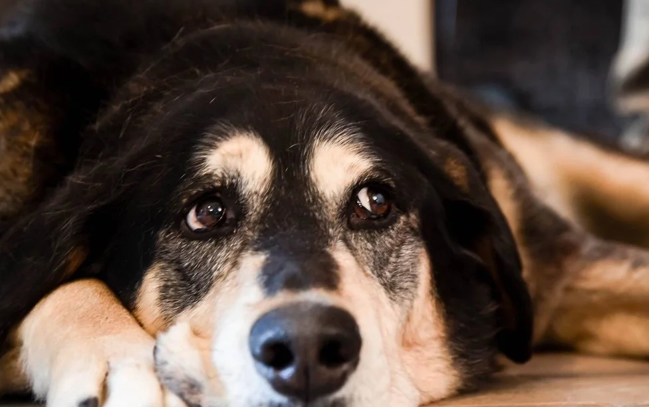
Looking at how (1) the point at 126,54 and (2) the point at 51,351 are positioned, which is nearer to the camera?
(2) the point at 51,351

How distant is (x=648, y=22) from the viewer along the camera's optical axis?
3512 millimetres

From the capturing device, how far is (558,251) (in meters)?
2.11

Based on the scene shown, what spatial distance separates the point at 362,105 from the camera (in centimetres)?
165

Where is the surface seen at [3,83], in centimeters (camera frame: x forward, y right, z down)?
(182, -65, -24)

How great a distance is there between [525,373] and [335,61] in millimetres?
767

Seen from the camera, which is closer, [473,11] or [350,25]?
[350,25]

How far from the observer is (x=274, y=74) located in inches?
65.7

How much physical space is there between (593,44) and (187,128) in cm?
1015

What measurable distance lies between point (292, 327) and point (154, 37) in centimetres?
93

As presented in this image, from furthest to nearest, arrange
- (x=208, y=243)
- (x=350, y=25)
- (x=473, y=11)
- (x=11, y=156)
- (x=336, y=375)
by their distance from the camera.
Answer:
(x=473, y=11) > (x=350, y=25) > (x=11, y=156) > (x=208, y=243) > (x=336, y=375)

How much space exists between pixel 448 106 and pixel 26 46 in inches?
38.8

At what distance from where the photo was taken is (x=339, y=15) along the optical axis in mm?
2228

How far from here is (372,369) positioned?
1.26 meters

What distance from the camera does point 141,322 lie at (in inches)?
59.2

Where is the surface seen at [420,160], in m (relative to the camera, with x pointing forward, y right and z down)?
(1.64, 0.18, -0.08)

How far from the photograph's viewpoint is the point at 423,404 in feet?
5.07

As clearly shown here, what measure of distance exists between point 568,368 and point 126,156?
3.36ft

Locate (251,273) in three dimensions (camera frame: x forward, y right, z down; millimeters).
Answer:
(1318, -107, 103)

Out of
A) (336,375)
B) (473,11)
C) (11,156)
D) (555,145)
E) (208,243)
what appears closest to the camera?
(336,375)

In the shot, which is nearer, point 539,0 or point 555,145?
point 555,145

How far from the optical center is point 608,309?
2.04 m

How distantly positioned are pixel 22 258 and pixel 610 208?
1.95 meters
